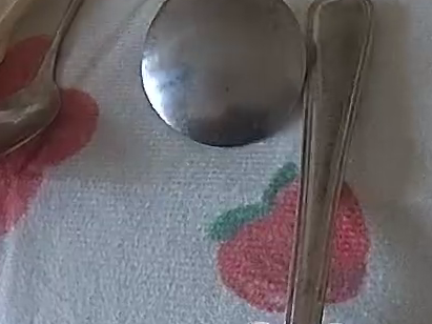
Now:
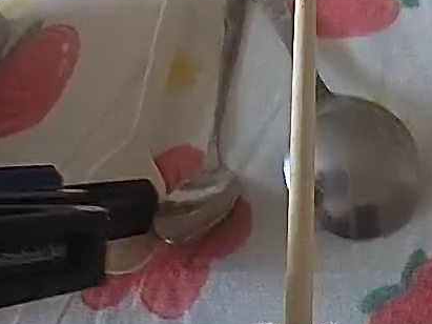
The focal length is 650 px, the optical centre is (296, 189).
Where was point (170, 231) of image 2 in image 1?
[3, 131]
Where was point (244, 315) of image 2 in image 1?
[72, 235]
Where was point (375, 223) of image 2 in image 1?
[241, 129]
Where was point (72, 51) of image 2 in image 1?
out of view
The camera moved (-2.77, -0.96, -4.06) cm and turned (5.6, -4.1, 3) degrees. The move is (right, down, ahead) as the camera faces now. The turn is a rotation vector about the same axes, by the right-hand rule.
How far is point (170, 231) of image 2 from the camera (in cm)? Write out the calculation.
Match in image 1: (3, 131)
Lens distortion: too large to triangulate
Depth ≈ 21.1 cm
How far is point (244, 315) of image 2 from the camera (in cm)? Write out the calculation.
Match in image 1: (72, 235)
Lens distortion: too large to triangulate
Depth ≈ 19.8 cm
